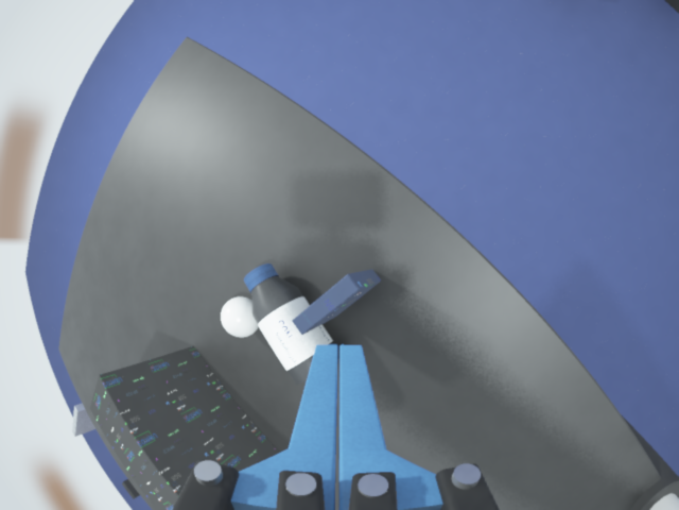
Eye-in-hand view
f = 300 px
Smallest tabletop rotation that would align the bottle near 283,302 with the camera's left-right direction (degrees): 54 degrees
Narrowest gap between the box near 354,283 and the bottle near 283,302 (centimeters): 0.7 cm
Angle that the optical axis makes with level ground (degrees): 71 degrees
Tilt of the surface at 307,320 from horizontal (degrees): 1 degree
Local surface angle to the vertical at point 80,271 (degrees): 90 degrees
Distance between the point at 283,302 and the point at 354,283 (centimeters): 7.7 cm
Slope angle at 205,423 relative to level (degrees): 90 degrees
